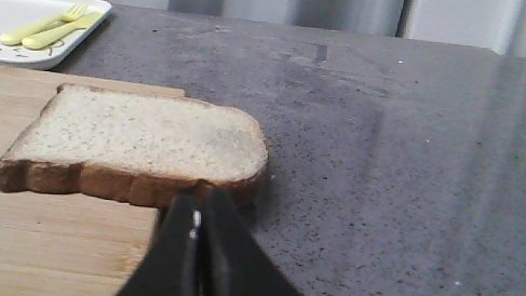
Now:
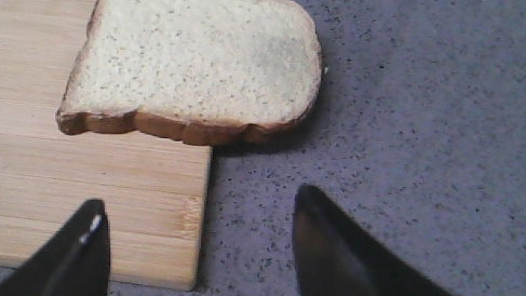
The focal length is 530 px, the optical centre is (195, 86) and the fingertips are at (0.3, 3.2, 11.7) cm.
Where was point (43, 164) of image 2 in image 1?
out of view
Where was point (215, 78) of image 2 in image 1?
[165, 148]
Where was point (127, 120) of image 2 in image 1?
[72, 175]
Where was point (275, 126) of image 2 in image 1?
[225, 183]
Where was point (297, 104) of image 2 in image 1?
[246, 170]
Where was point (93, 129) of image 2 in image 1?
[33, 186]
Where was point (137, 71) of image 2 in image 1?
[87, 139]
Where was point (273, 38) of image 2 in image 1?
[221, 129]
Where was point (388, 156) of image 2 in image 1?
[341, 240]
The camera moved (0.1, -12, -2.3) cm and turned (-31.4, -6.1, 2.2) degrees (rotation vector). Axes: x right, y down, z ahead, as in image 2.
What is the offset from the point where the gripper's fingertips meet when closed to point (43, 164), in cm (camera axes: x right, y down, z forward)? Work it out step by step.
Match in image 1: out of view, so can't triangulate
Estimated depth ≈ 27.8 cm
Right of the camera = (x - centre x) * depth / focal length = (43 - 195) * 27.8 / 530 = -8.0 cm
Down from the camera = (y - centre y) * depth / focal length = (164 - 86) * 27.8 / 530 = 4.1 cm
From the fingertips = (right, down, depth) - fingertips = (-8.0, 4.1, 27.8) - (0.3, 3.2, 11.7) = (-8.3, 0.9, 16.1) cm
Would the fingertips close on that exact spot? no
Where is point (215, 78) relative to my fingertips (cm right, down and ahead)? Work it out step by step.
Match in image 1: (165, 148)
Lens distortion: small
Without the rotation = (165, 148) rotated by (31.4, 6.1, -2.2) degrees = (219, -158)
Disparity in y = -158 - 78 = -236 px
Pixels from centre = -158 - 86 = -244 px
Depth = (focal length * move down - pixels from centre * move ahead) / disparity = (530 * (-12) - (-244) * (-2.3)) / (-236) = (-6360 - 561.2) / (-236) = -6921.2 / (-236) = 29.3 cm
Right of the camera = (x - centre x) * depth / focal length = (215 - 195) * 29.3 / 530 = 1.1 cm
Down from the camera = (y - centre y) * depth / focal length = (78 - 86) * 29.3 / 530 = -0.4 cm
From the fingertips = (right, down, depth) - fingertips = (1.1, -0.4, 29.3) - (0.3, 3.2, 11.7) = (0.8, -3.6, 17.6) cm
Would the fingertips close on that exact spot? no
